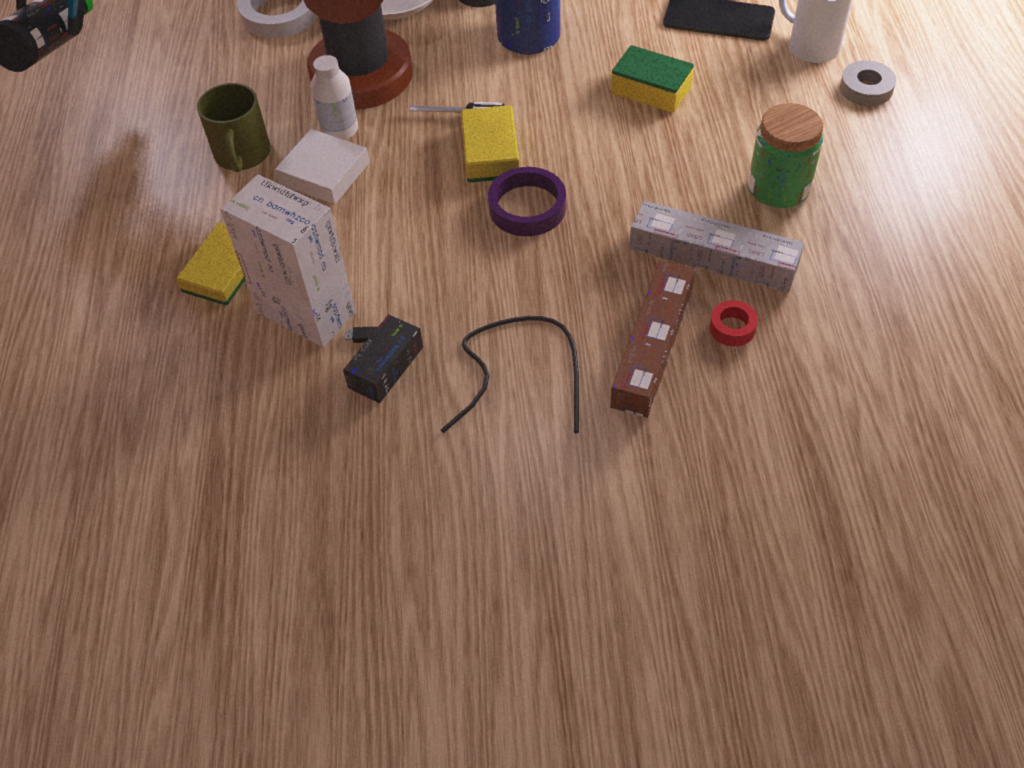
<question>I want the one farther from the camera, the box at x=716, y=246 or pixel x=784, y=25.</question>
<answer>pixel x=784, y=25</answer>
<question>I want the one farther from the camera, pixel x=767, y=138 or pixel x=287, y=671.</question>
<answer>pixel x=767, y=138</answer>
<question>I want the one farther from the camera, pixel x=506, y=234 or pixel x=646, y=401.</question>
<answer>pixel x=506, y=234</answer>
<question>I want to know how far the sponge at x=213, y=269 is from the camera.</question>
<answer>1.30 m</answer>
